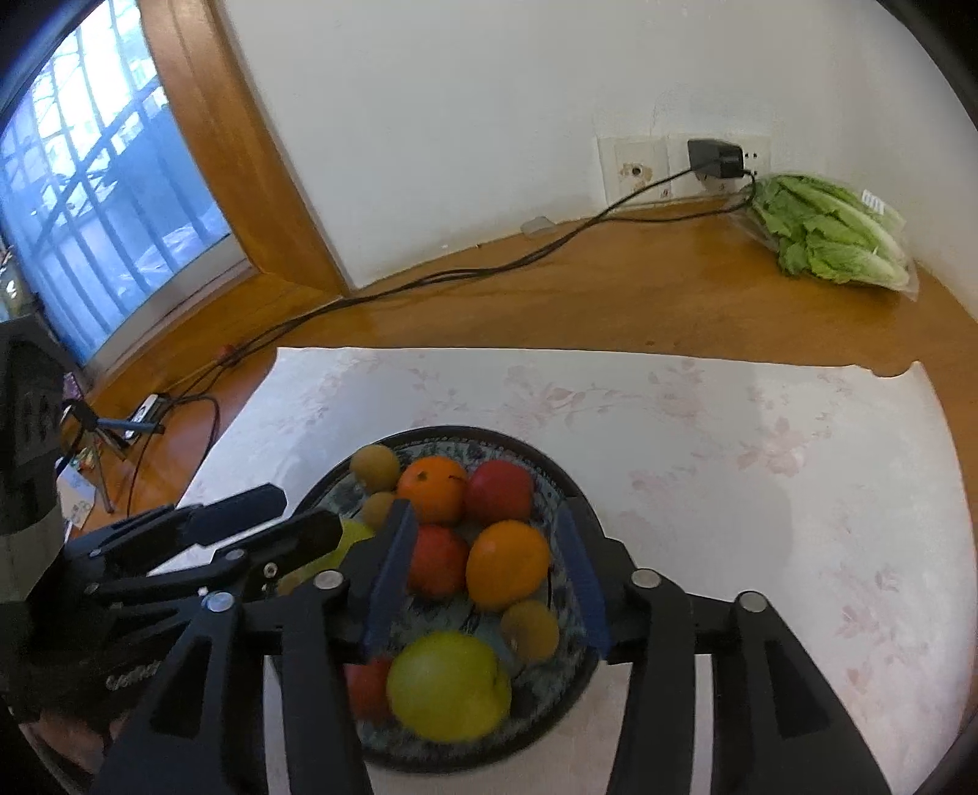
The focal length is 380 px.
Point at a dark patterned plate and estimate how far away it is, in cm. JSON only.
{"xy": [465, 432], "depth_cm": 20.1}
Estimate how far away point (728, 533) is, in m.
0.14
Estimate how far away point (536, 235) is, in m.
0.39
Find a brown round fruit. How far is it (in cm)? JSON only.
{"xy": [375, 465], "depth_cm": 18.3}
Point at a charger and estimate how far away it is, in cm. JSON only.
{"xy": [716, 159], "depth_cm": 28.2}
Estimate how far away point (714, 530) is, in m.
0.15
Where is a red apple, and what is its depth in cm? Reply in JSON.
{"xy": [499, 490], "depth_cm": 15.7}
